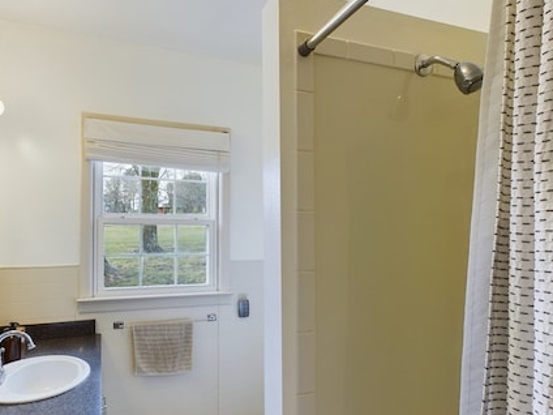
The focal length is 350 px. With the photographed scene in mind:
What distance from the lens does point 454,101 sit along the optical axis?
1.15 metres

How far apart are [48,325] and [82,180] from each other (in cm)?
89

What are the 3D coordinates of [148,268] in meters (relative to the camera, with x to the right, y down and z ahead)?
(-0.88, 0.42, 2.29)

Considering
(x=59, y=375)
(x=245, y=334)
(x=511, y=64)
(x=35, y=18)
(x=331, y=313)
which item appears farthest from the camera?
(x=245, y=334)

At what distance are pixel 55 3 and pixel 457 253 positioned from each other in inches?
87.9

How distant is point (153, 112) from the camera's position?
2287 mm

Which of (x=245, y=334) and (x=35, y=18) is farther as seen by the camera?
(x=245, y=334)

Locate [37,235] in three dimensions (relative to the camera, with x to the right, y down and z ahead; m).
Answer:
(-1.44, 0.17, 1.94)

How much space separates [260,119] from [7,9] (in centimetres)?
166

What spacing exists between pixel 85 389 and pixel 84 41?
201 centimetres

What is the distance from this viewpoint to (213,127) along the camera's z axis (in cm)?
246

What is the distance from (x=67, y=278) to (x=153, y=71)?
146 centimetres

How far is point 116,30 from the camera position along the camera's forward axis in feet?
6.89

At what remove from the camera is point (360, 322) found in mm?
977

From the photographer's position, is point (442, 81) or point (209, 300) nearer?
point (442, 81)

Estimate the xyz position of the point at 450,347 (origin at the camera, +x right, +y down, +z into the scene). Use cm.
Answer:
(50, 42, 111)

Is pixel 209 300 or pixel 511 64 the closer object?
pixel 511 64

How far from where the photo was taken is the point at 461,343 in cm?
113

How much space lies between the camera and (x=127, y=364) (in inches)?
83.1

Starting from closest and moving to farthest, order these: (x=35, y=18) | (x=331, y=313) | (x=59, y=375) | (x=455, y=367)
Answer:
(x=331, y=313) < (x=455, y=367) < (x=59, y=375) < (x=35, y=18)

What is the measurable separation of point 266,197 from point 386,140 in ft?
1.23

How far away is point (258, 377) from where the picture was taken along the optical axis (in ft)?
8.29

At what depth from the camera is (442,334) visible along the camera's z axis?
1.09 metres
